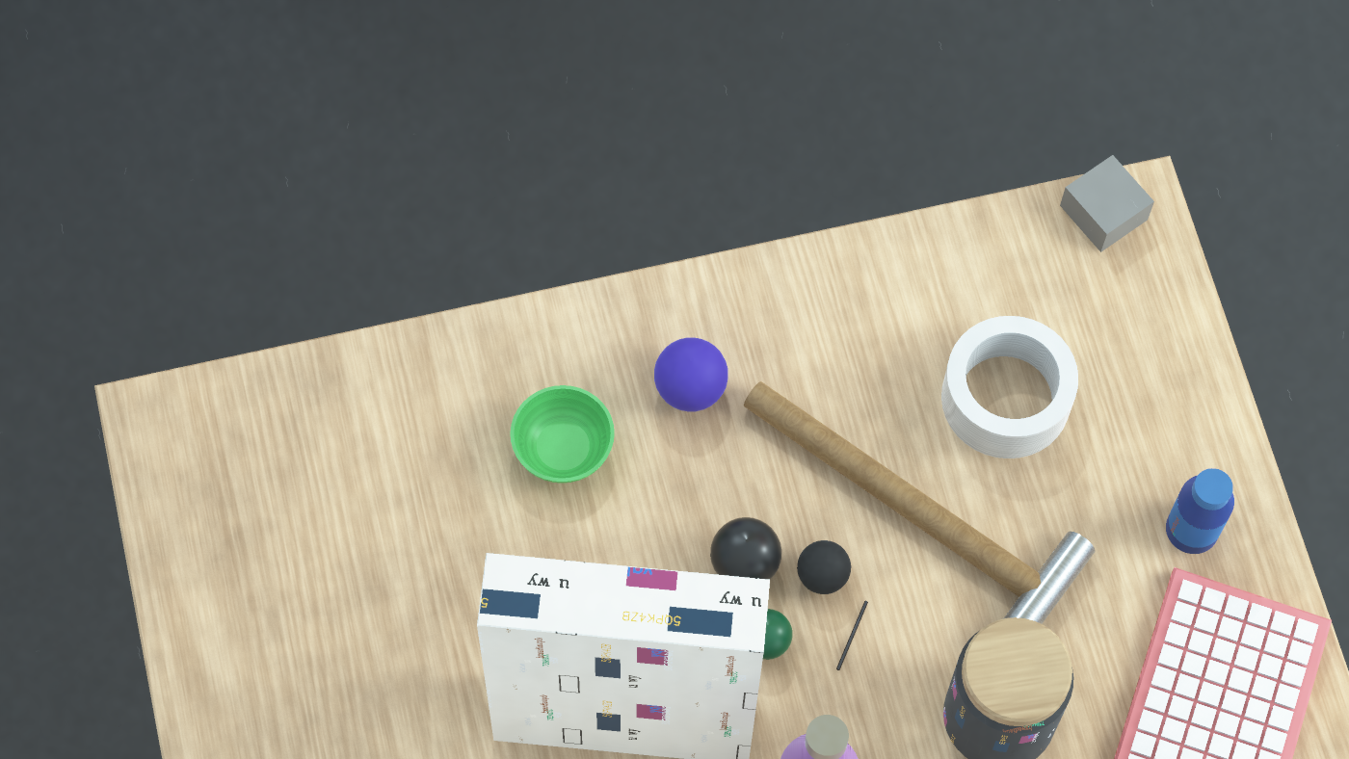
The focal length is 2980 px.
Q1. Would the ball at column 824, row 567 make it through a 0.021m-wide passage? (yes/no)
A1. No

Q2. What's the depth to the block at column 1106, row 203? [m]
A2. 2.47m

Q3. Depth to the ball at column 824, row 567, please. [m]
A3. 2.34m

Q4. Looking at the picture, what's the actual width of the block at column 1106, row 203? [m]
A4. 0.06m

